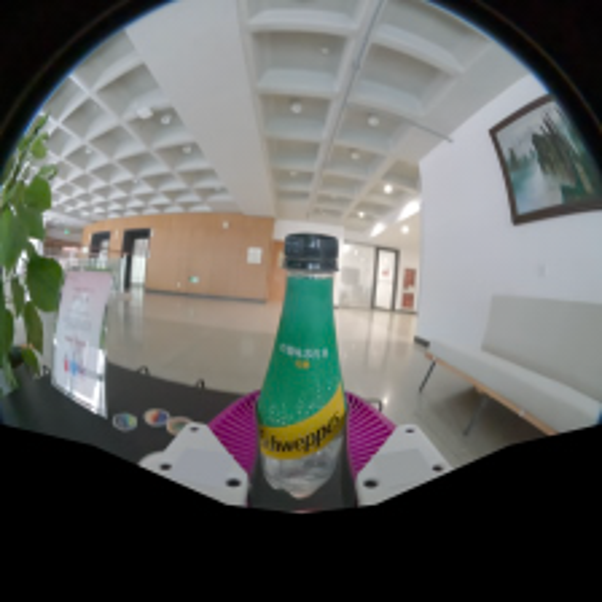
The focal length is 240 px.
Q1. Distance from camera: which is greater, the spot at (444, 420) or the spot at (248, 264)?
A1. The spot at (248, 264) is farther.

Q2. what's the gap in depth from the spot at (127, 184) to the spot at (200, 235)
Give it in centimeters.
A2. Looks like 255 cm.

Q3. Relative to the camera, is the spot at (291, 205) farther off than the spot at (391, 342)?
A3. yes

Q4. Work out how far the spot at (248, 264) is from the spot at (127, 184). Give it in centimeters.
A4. Roughly 481 cm.

